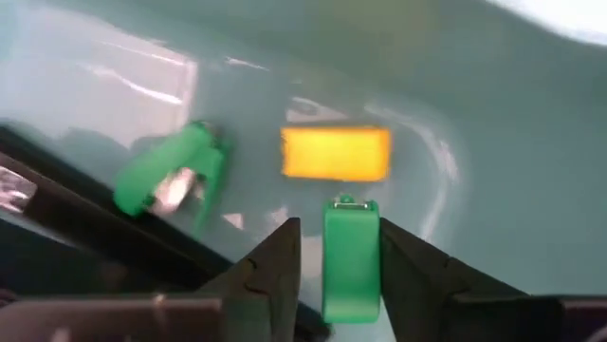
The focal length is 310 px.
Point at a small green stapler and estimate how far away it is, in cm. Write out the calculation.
Location: (350, 256)
Edges: (351, 196), (351, 323)
Size in pixels = 323 - 196 = 127 px
True size ~ 3.9 cm
Distance = focal length * true size / size in pixels = 310 * 3.9 / 127 = 9.5 cm
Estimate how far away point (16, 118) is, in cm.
10.3
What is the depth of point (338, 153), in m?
0.111
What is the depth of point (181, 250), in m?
0.115
